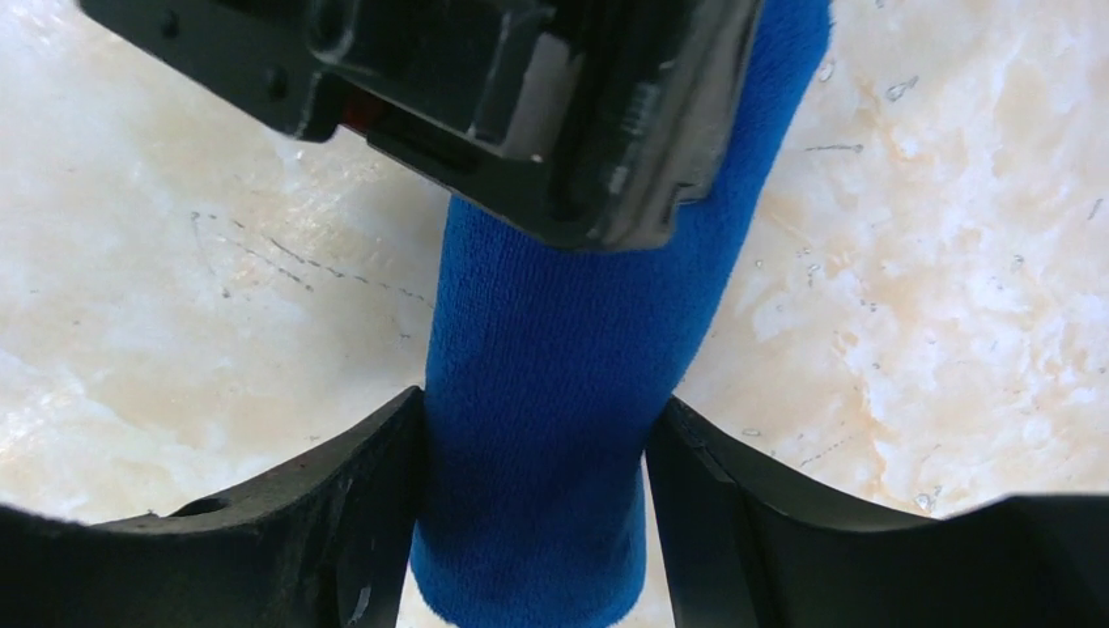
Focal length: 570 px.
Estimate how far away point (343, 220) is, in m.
0.149
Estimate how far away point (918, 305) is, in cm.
19.0
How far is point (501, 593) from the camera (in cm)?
12.4
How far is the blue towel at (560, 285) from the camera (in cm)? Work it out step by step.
Actual size ≈ 5.6 cm
Endpoints: (445, 246), (704, 334)
Size in pixels = √((704 − 445)² + (334 − 246)²) = 274 px
Depth = focal length × actual size / size in pixels = 570 × 5.6 / 274 = 11.6 cm
